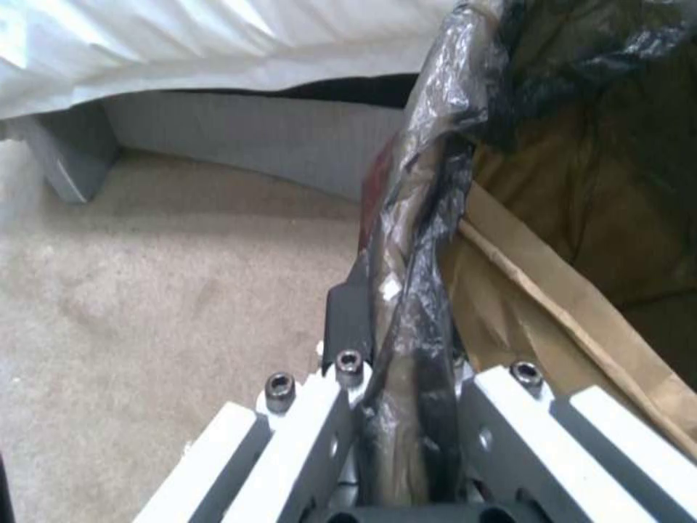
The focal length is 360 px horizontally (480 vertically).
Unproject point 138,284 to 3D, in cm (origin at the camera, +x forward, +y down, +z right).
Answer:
(61.2, 2.9, -36.5)

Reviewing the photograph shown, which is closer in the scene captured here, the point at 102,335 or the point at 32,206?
the point at 102,335

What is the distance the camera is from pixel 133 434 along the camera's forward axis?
491 millimetres

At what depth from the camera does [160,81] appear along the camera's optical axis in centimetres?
51.4

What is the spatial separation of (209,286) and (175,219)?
151 mm

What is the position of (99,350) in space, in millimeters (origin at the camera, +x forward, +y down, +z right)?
(549, 104, -390)

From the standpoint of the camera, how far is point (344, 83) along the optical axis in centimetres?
57.6

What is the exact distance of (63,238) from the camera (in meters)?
0.653

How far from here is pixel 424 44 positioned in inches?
17.43

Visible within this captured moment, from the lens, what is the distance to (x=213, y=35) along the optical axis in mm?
456

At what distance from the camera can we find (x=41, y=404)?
1.652 ft

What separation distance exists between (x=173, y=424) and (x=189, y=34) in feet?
1.312

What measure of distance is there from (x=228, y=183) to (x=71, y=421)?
0.410 m

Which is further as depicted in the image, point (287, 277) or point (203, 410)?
point (287, 277)

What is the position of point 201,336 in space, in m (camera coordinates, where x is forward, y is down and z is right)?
(0.570, 0.091, -0.236)

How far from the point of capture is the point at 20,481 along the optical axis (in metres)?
0.455

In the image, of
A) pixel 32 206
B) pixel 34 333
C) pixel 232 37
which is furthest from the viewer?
pixel 32 206

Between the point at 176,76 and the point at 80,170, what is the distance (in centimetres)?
31.9

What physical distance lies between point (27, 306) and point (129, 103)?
32.8 cm

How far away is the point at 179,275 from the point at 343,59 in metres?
0.398

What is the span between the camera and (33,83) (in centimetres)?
50.3

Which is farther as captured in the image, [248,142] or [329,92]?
[248,142]

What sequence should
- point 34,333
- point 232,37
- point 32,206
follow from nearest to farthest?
point 232,37 < point 34,333 < point 32,206
